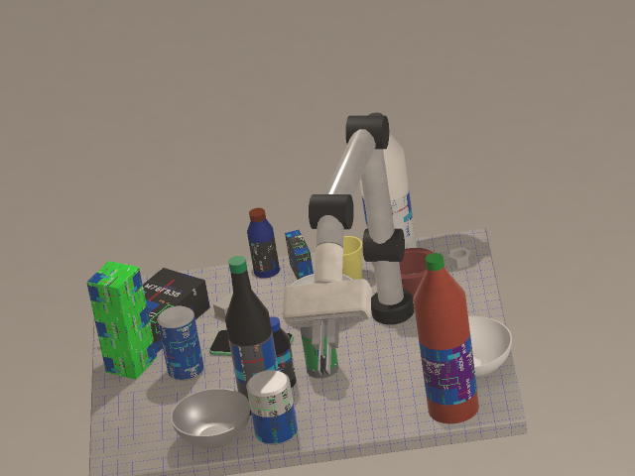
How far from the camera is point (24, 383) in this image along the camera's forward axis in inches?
247.66

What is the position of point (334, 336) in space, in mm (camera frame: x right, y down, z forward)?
(28, 162, 4316)

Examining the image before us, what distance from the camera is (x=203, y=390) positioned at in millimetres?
4578

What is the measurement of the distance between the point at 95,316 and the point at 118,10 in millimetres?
3299

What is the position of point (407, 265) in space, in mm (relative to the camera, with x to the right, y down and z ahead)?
(167, 51, 4889)

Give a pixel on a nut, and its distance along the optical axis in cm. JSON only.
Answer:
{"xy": [459, 258], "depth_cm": 488.5}

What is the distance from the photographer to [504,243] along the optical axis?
653.0 cm

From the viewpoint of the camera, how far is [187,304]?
4.830 m

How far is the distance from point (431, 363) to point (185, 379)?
504mm

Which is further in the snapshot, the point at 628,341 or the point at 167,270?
the point at 628,341

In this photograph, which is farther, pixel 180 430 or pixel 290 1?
pixel 290 1

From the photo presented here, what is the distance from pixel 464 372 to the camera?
444.7 centimetres

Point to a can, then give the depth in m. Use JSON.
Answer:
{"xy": [272, 407], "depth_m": 4.462}

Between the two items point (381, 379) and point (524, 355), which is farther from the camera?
point (524, 355)

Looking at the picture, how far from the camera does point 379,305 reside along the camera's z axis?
4.761 m

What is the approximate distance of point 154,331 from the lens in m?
4.767

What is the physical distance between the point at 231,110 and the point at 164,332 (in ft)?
8.763

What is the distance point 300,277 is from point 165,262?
1.800 meters

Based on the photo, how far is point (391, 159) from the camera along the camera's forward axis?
4.791 m
